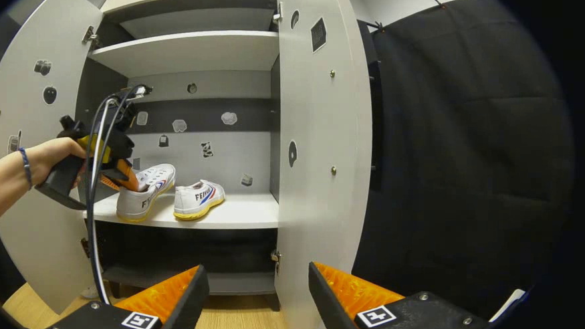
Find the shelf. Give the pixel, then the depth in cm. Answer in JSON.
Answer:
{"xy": [239, 212], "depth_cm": 45.7}

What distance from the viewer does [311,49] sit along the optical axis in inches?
8.74

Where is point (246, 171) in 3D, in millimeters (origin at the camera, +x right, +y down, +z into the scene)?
(-149, 26, 679)

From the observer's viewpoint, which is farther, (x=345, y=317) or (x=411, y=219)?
(x=411, y=219)

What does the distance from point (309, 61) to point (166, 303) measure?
29.2cm

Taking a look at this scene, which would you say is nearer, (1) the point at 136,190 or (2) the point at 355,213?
(2) the point at 355,213

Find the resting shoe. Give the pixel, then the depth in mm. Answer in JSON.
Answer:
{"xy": [199, 198], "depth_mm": 402}

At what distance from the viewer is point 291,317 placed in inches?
11.17

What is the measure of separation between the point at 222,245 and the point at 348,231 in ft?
1.831

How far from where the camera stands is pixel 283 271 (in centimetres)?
34.9

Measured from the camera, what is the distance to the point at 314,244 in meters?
0.227

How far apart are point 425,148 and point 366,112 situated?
0.963 meters

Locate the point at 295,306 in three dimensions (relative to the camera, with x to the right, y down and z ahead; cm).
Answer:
(1.8, 25.7, 26.9)

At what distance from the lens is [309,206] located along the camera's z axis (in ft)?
0.814

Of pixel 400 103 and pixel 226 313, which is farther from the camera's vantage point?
pixel 400 103

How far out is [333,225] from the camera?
188 mm

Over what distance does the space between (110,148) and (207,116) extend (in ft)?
1.344

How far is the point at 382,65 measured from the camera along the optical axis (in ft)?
3.633

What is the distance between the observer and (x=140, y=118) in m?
0.557
